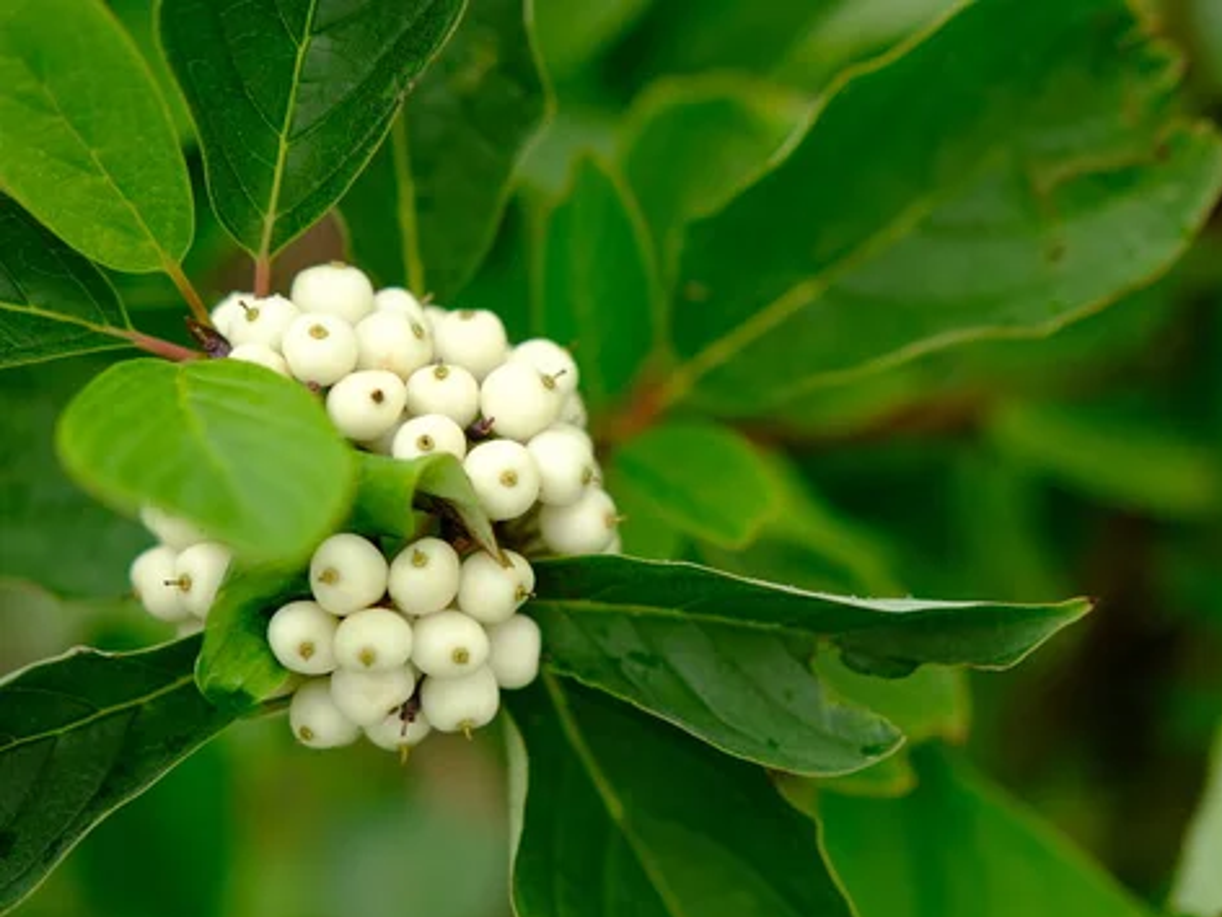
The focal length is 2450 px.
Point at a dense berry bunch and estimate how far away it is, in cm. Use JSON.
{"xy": [433, 581], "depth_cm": 24.8}
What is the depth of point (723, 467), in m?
0.310
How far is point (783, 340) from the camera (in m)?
0.316
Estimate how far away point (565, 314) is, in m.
0.315
